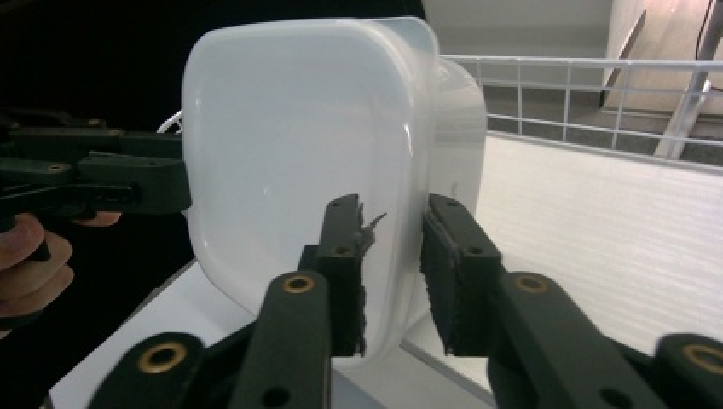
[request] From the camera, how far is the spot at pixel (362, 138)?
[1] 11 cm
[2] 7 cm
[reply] 1
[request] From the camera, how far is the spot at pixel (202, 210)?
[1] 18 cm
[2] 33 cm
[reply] 1
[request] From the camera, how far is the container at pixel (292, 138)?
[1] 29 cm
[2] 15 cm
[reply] 2
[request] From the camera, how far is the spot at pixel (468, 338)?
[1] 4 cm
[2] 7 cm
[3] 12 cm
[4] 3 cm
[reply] 2
